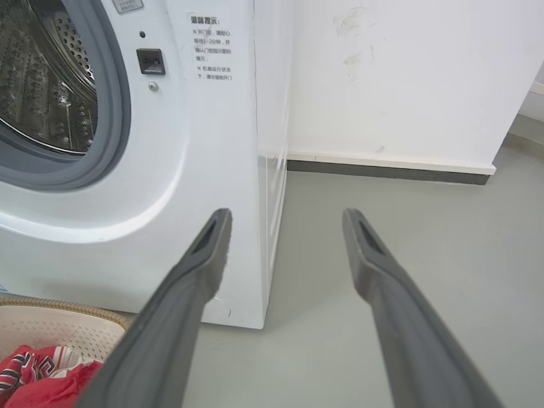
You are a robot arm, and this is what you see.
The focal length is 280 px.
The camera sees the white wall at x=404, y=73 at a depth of 75 cm.
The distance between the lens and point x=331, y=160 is 95 cm.
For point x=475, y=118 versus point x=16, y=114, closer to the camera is point x=16, y=114.
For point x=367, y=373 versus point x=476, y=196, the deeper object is point x=476, y=196.
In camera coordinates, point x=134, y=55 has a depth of 26 cm.
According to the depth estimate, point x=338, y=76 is 79 cm from the camera.
